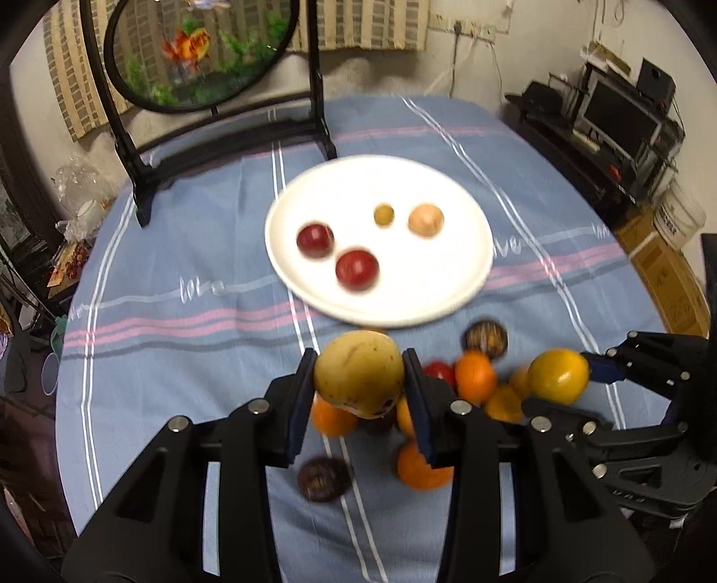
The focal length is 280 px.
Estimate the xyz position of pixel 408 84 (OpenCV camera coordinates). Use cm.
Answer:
(21.3, -83.6, 92.1)

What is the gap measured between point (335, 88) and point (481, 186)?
866mm

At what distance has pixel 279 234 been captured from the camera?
0.29 meters

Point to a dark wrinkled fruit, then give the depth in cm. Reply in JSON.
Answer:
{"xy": [324, 478], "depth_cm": 16.9}

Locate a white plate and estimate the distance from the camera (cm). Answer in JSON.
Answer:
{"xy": [448, 287], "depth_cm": 27.3}

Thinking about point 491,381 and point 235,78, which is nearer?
point 491,381

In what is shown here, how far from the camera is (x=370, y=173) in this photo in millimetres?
361

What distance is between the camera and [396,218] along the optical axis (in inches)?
13.01

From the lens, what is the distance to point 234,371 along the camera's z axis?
0.23 meters

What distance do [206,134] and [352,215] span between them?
439mm

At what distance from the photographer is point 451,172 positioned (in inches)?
15.12

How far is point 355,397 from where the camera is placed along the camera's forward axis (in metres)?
0.10

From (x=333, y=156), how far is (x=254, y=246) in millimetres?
207

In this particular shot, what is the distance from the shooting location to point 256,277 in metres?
0.29

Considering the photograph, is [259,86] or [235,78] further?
[259,86]

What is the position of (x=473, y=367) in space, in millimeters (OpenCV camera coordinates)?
(93, 67, 201)

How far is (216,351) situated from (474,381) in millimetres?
235

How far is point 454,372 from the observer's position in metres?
0.21

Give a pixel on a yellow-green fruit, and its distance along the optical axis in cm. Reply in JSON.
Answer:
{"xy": [359, 372], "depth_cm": 9.7}

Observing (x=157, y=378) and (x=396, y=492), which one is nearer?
(x=396, y=492)
